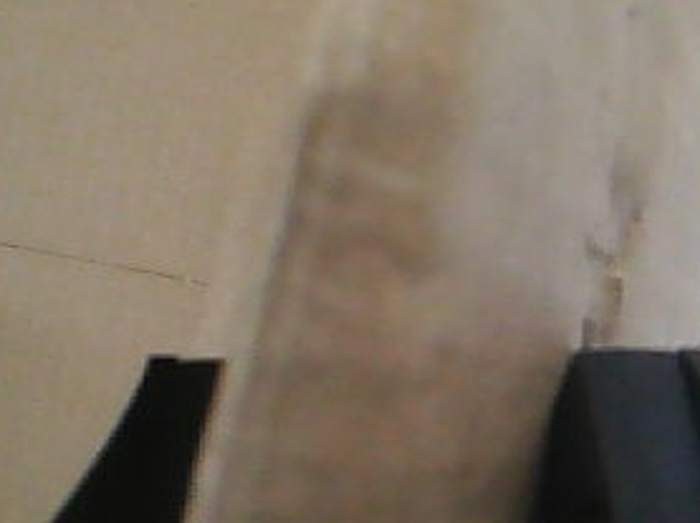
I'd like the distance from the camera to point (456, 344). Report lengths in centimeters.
about 8.5 cm
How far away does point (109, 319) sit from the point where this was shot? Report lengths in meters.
about 0.357 m
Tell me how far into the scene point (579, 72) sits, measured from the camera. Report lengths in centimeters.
about 10.7 cm
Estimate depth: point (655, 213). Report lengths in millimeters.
about 148 mm
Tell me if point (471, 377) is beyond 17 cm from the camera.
no
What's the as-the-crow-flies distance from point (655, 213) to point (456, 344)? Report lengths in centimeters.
about 7.0 cm
